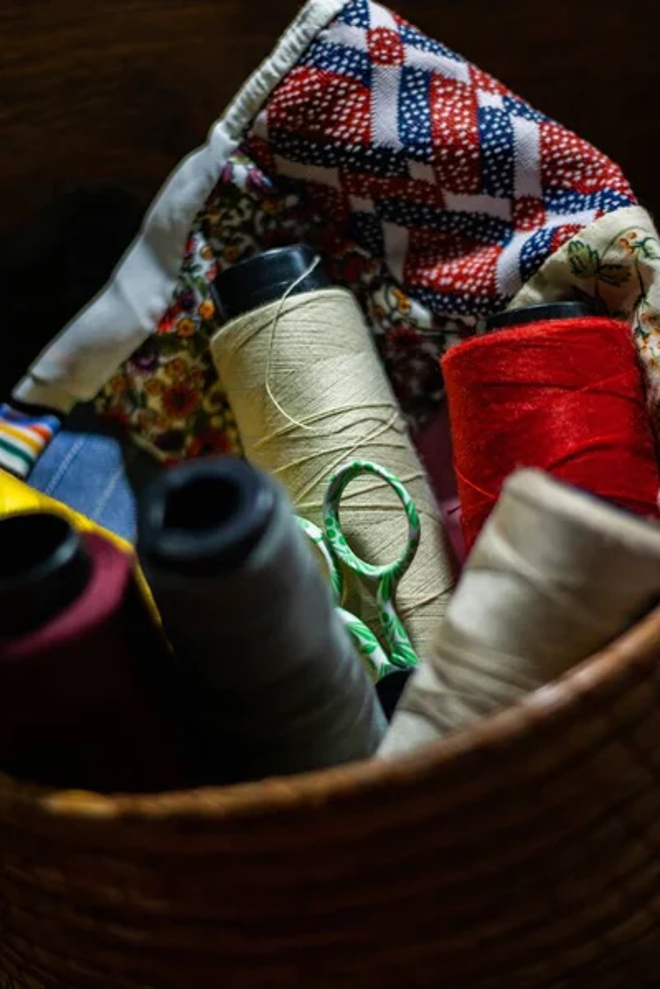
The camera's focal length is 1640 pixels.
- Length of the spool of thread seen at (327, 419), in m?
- Roughly 0.128 m
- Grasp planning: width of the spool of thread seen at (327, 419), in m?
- Roughly 0.047 m
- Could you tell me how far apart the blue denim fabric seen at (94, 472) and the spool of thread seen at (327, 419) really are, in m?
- Roughly 0.093 m
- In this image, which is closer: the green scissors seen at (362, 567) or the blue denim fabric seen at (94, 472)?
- The green scissors
